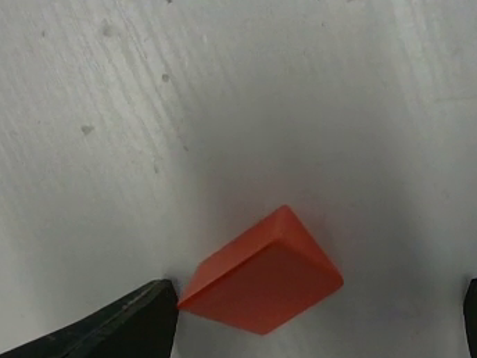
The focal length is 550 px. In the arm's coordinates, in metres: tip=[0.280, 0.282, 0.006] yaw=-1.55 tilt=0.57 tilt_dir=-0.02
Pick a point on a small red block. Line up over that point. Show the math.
Small red block: pixel (273, 272)
Where the gripper would land: (316, 292)
Offset right in the image ≈ -0.011 m
Offset up in the image ≈ 0.011 m
Image right, in the arm's axes = (cos(yaw), sin(yaw)) = (cos(-1.55), sin(-1.55)) = (0.021, -1.000)
Image up, in the arm's axes = (-sin(yaw), cos(yaw)) = (1.000, 0.021)
Move = offset right × image right + offset up × image up = -0.011 × (0.021, -1.000) + 0.011 × (1.000, 0.021) = (0.011, 0.011) m
Target = tip + move = (0.280, 0.282) + (0.011, 0.011) = (0.291, 0.293) m
Distance to move = √(0.011² + 0.011²) = 0.016 m
Lined up before the move (within 0.02 m)? 0.016 < 0.02, so yes
